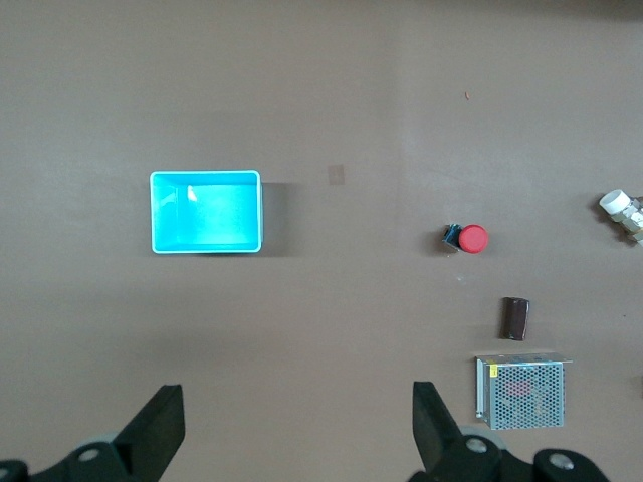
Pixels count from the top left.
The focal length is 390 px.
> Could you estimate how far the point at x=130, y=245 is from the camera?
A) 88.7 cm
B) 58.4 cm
B) 58.4 cm
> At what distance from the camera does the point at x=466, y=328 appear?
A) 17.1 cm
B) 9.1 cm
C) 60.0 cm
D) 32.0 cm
C) 60.0 cm
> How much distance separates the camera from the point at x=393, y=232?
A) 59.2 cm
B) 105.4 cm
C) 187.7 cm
A) 59.2 cm
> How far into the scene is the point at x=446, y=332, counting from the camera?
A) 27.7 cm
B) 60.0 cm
B) 60.0 cm
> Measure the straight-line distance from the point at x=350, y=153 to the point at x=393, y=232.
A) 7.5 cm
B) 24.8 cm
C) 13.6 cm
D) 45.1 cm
C) 13.6 cm
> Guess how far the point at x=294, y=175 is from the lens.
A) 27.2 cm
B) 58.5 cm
B) 58.5 cm
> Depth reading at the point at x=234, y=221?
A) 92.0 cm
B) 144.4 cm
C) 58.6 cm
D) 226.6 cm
C) 58.6 cm
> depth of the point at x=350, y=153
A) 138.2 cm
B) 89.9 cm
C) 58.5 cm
C) 58.5 cm
